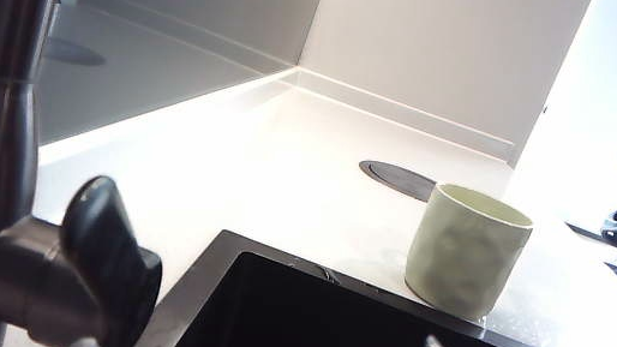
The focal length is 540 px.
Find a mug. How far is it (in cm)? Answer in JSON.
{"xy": [466, 247], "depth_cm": 45.6}
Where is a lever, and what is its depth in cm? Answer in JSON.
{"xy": [111, 268], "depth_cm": 15.6}
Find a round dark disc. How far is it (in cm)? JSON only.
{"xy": [396, 179], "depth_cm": 83.5}
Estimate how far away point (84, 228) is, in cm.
13.1
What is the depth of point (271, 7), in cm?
91.1
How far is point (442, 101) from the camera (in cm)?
132.1
